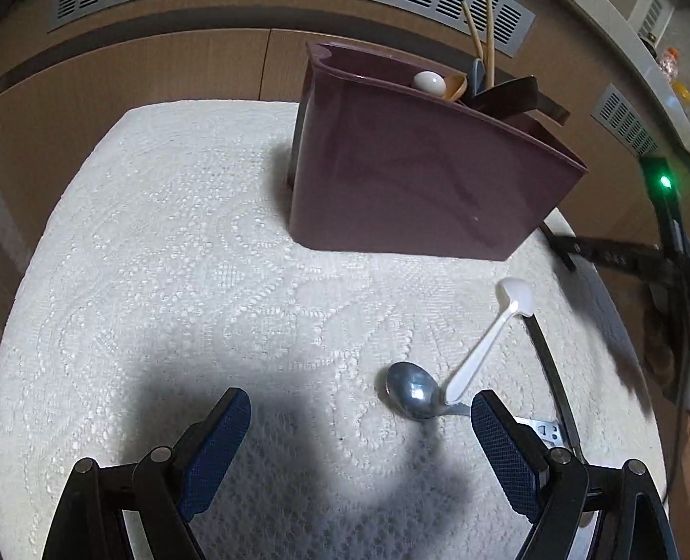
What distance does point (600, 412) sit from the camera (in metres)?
0.158

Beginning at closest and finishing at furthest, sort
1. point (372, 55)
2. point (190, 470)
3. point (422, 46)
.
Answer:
point (190, 470) → point (372, 55) → point (422, 46)

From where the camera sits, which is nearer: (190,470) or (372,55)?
(190,470)

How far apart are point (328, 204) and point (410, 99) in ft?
0.223

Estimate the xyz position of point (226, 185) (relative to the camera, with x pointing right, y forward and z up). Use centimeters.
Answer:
(-8.4, 19.8, 6.8)

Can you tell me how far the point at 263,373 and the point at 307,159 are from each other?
10.1 cm

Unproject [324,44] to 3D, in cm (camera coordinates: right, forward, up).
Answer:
(-1.3, 13.7, 13.7)

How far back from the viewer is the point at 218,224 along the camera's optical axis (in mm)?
175

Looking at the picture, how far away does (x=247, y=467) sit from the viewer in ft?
0.337

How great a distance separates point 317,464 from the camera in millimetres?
110

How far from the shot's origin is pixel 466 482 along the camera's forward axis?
0.381ft

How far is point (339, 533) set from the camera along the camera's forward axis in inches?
3.65

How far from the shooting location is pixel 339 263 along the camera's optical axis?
0.179m

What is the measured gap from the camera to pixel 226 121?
25.6 cm

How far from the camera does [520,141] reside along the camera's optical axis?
128 mm

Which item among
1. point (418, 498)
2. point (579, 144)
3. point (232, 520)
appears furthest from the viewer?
point (579, 144)

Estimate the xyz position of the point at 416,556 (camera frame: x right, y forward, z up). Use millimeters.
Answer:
(30, 90, -121)

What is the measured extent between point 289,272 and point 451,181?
10.1cm

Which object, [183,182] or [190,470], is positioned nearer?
[190,470]

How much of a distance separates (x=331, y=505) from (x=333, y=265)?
0.126 meters

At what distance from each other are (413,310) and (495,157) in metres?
0.098

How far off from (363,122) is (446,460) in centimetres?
15.8
